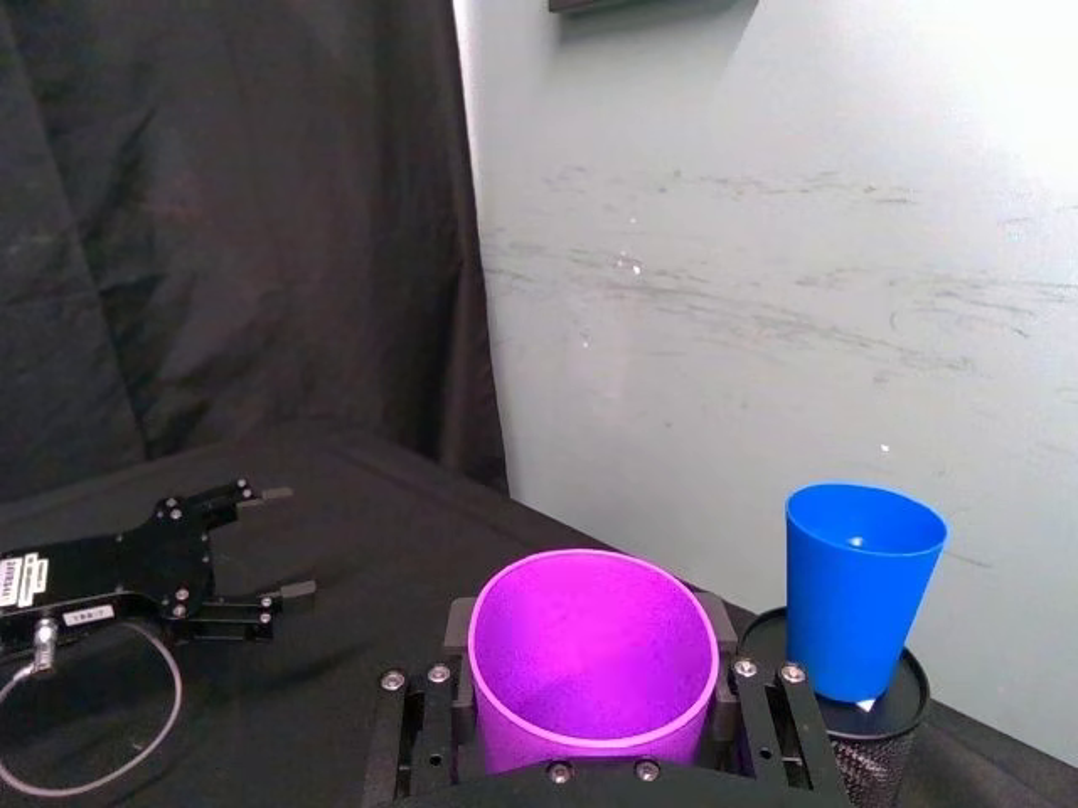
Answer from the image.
Operator: How long is the blue cup seen at 881,581 please?
Robot: 93 mm
Operator: depth from camera for the purple cup seen at 593,648
Robot: 166 mm
